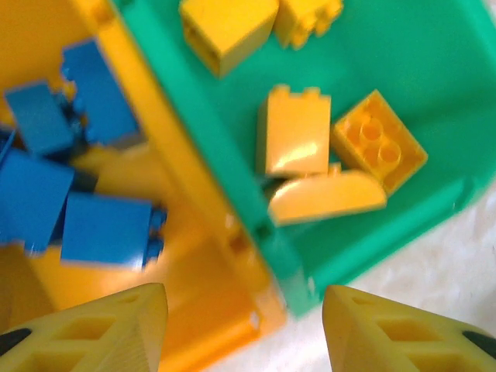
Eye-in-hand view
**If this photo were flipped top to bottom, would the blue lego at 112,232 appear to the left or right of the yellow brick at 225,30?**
Left.

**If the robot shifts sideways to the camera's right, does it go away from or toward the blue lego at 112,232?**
Away from.

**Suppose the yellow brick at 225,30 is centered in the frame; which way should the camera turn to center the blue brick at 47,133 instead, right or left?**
Left.

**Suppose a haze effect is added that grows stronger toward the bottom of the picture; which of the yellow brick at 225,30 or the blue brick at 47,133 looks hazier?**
The blue brick.

